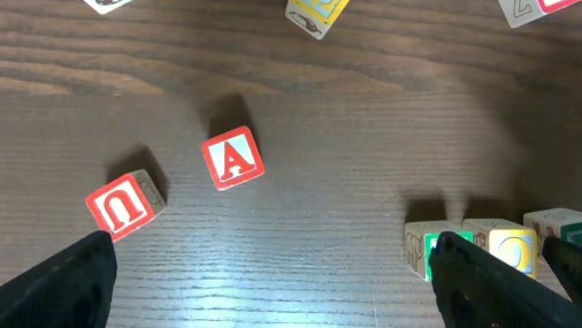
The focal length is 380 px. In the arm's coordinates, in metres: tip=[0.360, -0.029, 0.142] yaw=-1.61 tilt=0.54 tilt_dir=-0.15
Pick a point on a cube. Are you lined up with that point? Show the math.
Cube: pixel (234, 158)
Spot straight below the gripper: (253, 190)
Gap right in the image: about -0.013 m
Gap up in the image: about 0.022 m
Image right, in the arm's axes = (cos(yaw), sin(yaw)) = (cos(-1.61), sin(-1.61)) = (-0.039, -0.999)
Image up, in the arm's axes = (-sin(yaw), cos(yaw)) = (0.999, -0.039)
Move = gap right * image right + gap up * image up = -0.013 * (-0.039, -0.999) + 0.022 * (0.999, -0.039) = (0.022, 0.012) m
New position = tip + move = (0.360, -0.029) + (0.022, 0.012) = (0.382, -0.017) m
Distance to move = sqrt(0.022^2 + 0.012^2) = 0.025 m
Lined up (within 0.02 m)? 0.025 >= 0.02, so no
